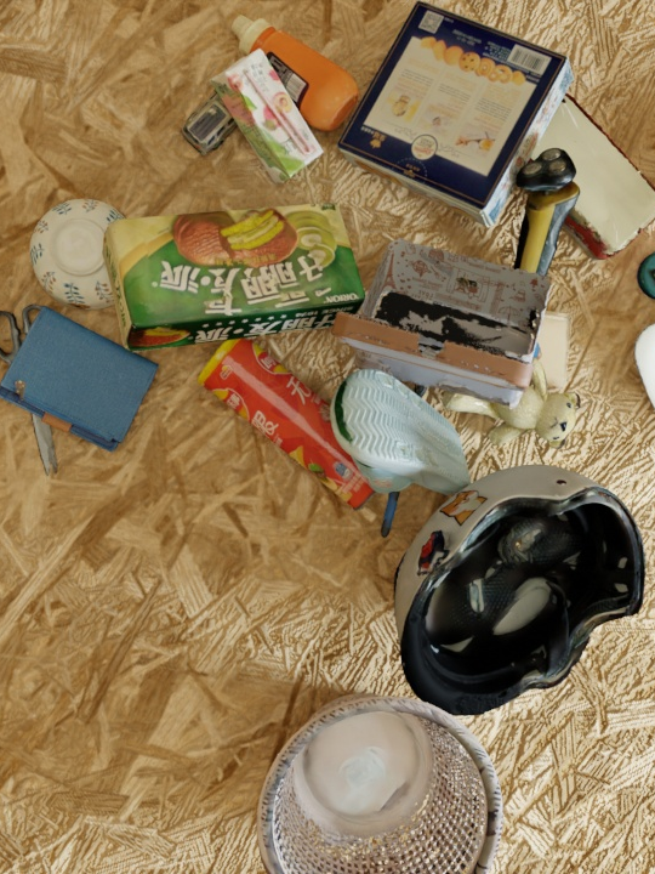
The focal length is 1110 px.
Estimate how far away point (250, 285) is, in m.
1.069
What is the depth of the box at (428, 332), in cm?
106.5
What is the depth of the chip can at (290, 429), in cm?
115.1
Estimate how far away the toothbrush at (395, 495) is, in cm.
119.3
